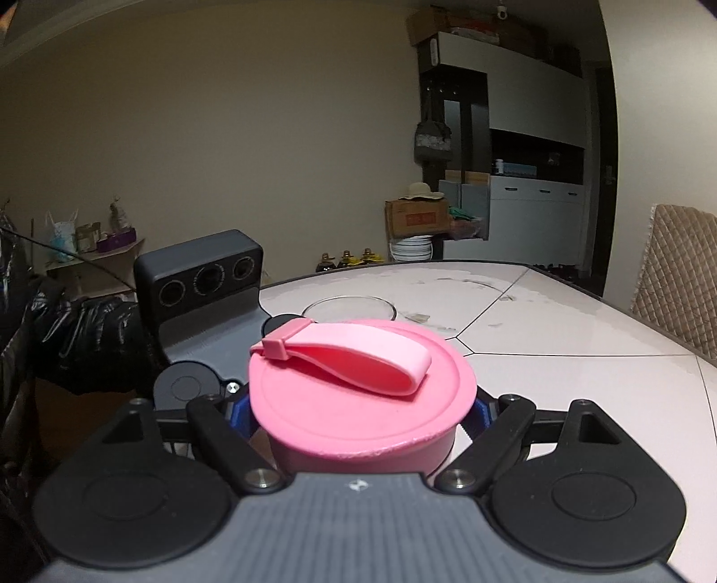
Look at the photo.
Judging by eye, the cap at <359, 404> is 5 in from the camera.
The camera sees the spot at pixel <438, 119> at a depth of 85 in.
Going straight from the spot at pixel <624, 216> to the cap at <359, 404> covers 57 in.
Looking through the camera, the spot at pixel <421, 243> is about 86 in away.
The spot at pixel <110, 346> sits 11 in from the camera.
